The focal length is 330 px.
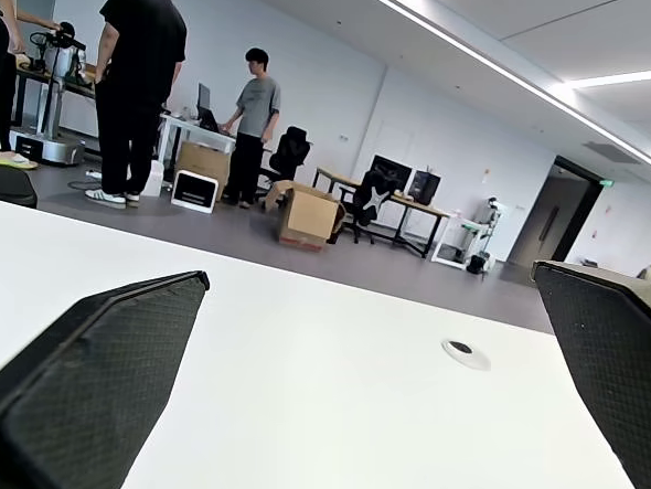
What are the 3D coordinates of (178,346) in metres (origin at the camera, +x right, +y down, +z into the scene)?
(-0.036, 0.025, 0.082)

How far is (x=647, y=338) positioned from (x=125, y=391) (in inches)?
3.77

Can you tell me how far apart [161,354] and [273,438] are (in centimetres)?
20.0

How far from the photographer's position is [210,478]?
197mm

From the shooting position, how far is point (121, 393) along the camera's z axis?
0.202 ft

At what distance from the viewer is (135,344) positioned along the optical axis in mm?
66

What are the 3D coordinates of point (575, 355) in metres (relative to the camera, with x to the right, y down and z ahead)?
(0.060, 0.027, 0.076)

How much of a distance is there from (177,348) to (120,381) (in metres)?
0.020

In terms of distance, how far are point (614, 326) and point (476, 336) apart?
56.6 centimetres

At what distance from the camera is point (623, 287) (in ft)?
0.208

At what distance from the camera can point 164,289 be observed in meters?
0.078

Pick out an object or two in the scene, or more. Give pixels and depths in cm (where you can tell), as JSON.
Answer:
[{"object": "small round grommet", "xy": [465, 354], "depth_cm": 47.8}, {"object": "cardboard box", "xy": [307, 214]}]

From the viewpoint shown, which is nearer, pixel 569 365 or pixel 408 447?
pixel 569 365

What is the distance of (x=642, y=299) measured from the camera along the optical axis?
0.194 feet

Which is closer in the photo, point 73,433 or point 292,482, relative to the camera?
point 73,433

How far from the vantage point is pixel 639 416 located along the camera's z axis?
0.187 feet

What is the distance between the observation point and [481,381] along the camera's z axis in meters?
0.421
